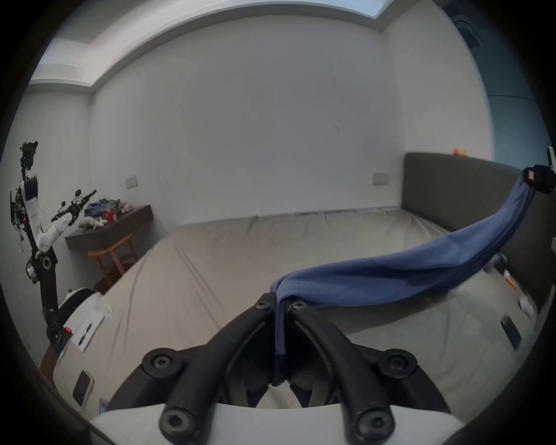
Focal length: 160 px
- Based on this photo, what's the distance between point (x=199, y=276) and point (x=172, y=151)? (in centimeters) Return JSON.
- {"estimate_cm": 101}
- Can you measure point (x=255, y=226) to point (x=200, y=227)? (in centimeters) Return JSON.
- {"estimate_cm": 44}
- the depth at point (x=255, y=226)? (in centimeters) Return JSON.
- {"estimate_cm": 108}
- What's the z-distance of point (x=199, y=276) from the camera? (in centimeters) Return JSON.
- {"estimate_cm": 62}
- Seen from the camera, which is farther off, point (x=176, y=259) or point (x=337, y=155)? Return JSON.
- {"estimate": "point (x=337, y=155)"}
- How far from the camera would you say point (x=200, y=227) is? (in centimeters) Return JSON.
- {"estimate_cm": 115}
- From the camera, how far is point (x=362, y=140)? (in centimeters) Return JSON.
- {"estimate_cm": 106}
